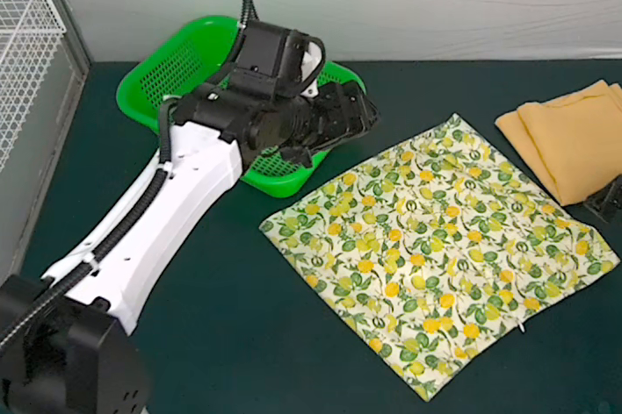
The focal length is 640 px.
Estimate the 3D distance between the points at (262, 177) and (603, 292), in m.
0.53
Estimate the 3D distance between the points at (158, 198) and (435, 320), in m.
0.52
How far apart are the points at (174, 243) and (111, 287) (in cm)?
6.8
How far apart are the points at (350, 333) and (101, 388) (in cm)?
50.7
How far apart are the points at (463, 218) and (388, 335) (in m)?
0.23
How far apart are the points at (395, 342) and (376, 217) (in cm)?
20.6
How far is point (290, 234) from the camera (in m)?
0.99
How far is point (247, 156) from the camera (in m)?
0.58
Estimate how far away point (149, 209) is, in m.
0.50
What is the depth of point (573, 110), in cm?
114.7
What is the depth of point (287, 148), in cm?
69.0
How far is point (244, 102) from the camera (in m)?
0.59
